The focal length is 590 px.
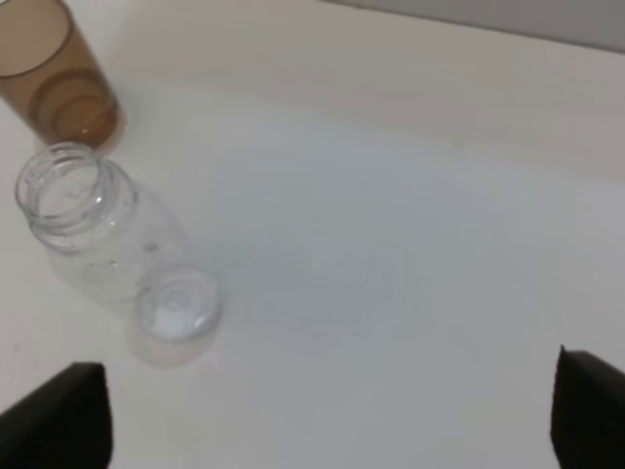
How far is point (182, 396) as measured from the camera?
374 millimetres

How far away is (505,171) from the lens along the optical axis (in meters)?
0.432

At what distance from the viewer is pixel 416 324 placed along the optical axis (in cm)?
38.7

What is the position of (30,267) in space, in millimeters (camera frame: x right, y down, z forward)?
(-195, 22, 412)

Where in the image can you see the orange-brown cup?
[49,79]

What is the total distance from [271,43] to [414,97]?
0.421ft

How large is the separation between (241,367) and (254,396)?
2.0cm

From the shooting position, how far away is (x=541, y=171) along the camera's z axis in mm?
431

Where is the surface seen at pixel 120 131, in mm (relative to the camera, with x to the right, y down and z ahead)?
(-148, -80, 457)

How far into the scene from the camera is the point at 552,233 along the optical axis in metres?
0.410

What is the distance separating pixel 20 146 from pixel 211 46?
0.167m

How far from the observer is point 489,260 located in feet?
1.323

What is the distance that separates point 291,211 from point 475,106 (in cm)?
16.5

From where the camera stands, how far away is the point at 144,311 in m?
0.397

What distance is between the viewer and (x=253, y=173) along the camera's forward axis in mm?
440

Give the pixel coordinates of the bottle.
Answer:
[99, 235]
